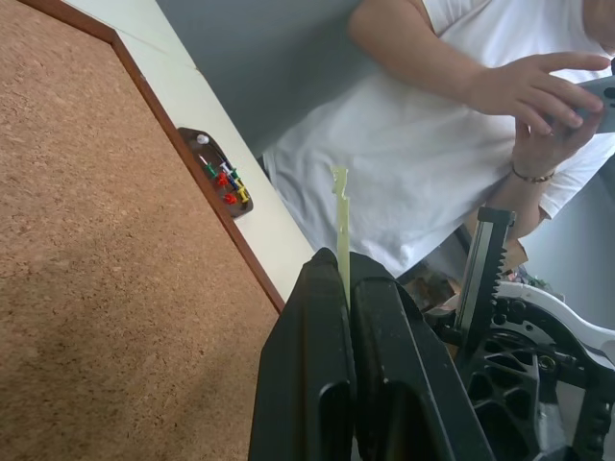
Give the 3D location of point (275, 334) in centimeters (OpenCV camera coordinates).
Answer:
(-0.6, 1.7, 6.6)

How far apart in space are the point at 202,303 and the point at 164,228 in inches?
1.86

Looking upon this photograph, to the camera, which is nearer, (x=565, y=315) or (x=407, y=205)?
(x=565, y=315)

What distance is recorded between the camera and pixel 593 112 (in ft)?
1.276

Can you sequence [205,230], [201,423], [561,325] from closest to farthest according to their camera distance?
[561,325]
[201,423]
[205,230]

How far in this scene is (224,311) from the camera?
0.731 ft

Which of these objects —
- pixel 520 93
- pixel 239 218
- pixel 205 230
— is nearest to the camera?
pixel 205 230

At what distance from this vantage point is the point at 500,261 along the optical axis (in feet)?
0.420

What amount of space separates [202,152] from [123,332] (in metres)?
0.224

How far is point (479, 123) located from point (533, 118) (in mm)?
194

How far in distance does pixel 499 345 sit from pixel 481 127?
22.59 inches

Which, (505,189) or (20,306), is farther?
(505,189)

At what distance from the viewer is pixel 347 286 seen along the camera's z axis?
7.5 centimetres

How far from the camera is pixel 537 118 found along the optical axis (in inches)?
16.64

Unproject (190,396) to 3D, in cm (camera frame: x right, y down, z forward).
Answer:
(-5.0, 6.9, 16.1)

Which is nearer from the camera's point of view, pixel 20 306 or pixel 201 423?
pixel 20 306

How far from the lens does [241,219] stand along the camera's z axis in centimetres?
37.8

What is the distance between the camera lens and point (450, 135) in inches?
24.62

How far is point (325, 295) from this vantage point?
70mm

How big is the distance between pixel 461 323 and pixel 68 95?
0.216m

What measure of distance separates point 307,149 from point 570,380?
607 mm

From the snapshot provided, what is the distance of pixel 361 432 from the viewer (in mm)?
61

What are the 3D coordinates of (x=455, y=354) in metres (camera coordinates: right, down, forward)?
(0.051, 0.041, 0.129)
